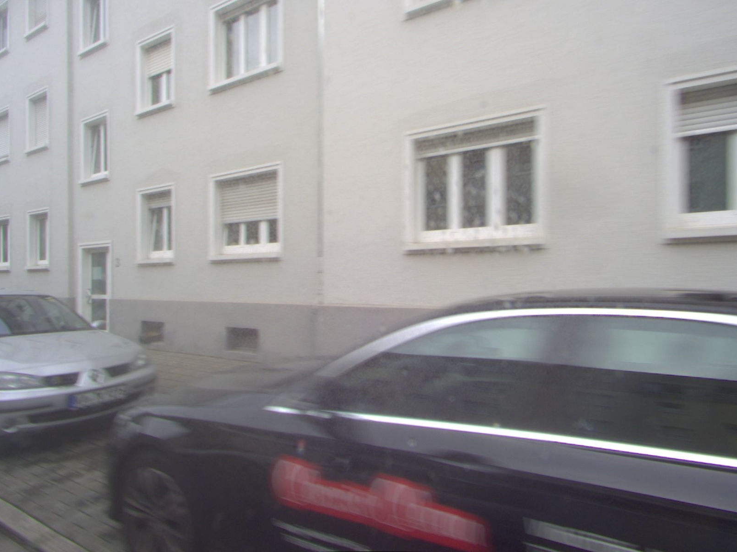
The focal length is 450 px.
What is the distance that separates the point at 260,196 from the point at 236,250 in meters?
1.11

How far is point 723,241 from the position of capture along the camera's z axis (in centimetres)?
439

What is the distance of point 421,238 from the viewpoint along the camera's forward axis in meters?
6.29

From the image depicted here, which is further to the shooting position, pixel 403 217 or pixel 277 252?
pixel 277 252

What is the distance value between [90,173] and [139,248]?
3249mm

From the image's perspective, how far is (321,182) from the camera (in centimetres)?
707

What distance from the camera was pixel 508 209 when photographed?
5.68 metres

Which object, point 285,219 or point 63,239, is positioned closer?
point 285,219

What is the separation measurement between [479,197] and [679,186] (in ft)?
70.7

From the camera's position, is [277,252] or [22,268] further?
[22,268]

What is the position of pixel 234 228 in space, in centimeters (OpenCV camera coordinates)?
(-266, -91, 898)

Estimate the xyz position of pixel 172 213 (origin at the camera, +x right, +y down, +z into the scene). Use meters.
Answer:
(-4.22, -1.30, 9.75)

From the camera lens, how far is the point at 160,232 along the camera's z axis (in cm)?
1020

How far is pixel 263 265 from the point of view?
25.8ft

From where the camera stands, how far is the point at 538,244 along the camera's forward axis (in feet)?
17.1

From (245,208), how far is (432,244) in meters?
3.93

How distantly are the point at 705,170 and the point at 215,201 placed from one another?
2163 centimetres

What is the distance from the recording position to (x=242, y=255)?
8.05 meters

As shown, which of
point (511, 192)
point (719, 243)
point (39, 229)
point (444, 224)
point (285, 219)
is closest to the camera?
point (719, 243)

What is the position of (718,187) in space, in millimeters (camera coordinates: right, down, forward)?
(15470, -3736, 20079)

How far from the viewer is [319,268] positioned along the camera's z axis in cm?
723

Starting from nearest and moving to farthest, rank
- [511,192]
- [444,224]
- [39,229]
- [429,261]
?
[511,192]
[429,261]
[39,229]
[444,224]

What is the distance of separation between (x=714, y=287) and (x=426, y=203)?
335 cm
